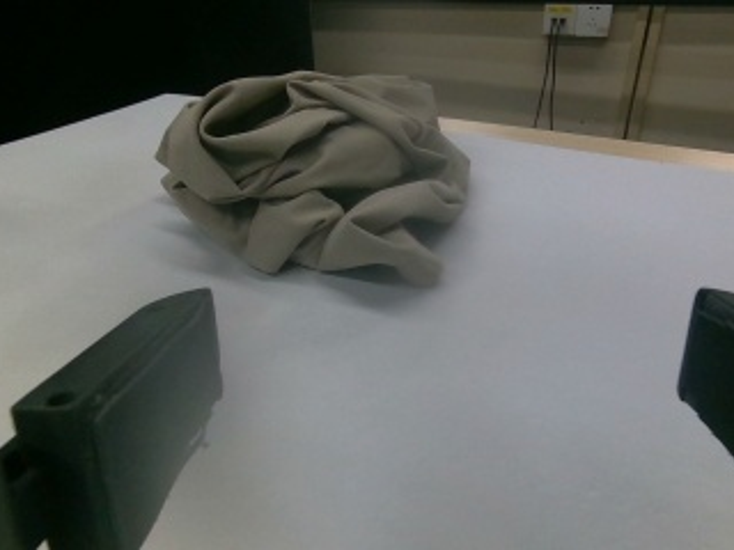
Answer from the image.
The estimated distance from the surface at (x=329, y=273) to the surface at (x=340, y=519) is fourteen centimetres.
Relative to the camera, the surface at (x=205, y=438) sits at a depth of nineteen centimetres.
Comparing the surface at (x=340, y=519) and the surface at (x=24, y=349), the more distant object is the surface at (x=24, y=349).
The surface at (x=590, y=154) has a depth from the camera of thirty-nine centimetres.
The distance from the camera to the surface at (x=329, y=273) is twenty-eight centimetres.
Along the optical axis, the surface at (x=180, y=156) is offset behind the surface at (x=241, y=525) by eleven centimetres.
